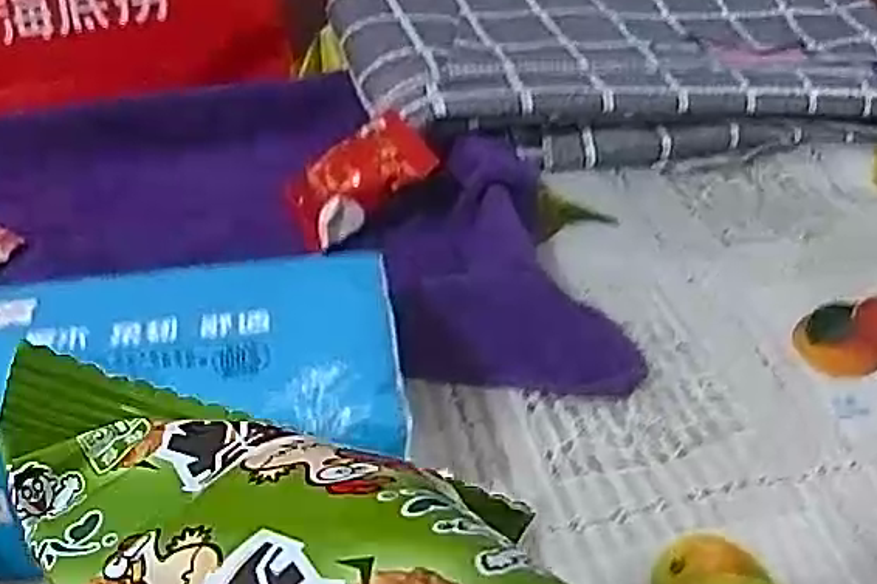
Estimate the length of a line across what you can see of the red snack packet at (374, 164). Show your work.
Physical size ≈ 6.9 cm
Endpoints: (299, 224), (417, 131)
Size in the image = √((417 - 299)² + (224 - 131)²) = 150 px
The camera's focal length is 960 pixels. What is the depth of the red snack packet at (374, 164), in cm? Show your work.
Distance = focal length · physical size / size in the image = 960 · 6.9 / 150 = 44.2 cm
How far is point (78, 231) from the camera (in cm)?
46.4
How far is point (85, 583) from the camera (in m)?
0.09
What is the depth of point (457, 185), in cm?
43.8
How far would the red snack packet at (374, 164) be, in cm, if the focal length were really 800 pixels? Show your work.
Distance = focal length · physical size / size in the image = 800 · 6.9 / 150 = 36.8 cm
